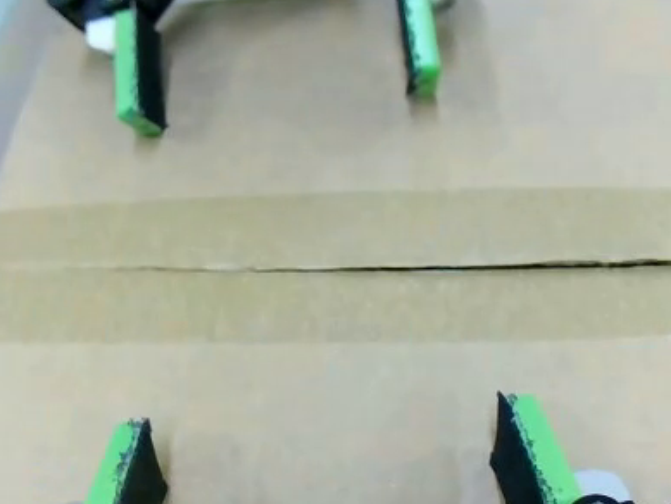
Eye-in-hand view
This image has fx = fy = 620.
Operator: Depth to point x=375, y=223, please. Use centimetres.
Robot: 18.7 cm
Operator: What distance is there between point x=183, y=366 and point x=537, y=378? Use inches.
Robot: 3.8 in
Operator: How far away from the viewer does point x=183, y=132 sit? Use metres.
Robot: 0.209 m
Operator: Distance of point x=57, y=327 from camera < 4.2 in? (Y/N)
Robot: N
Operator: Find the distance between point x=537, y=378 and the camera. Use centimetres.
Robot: 16.0 cm
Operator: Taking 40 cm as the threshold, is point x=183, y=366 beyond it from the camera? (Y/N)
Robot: N
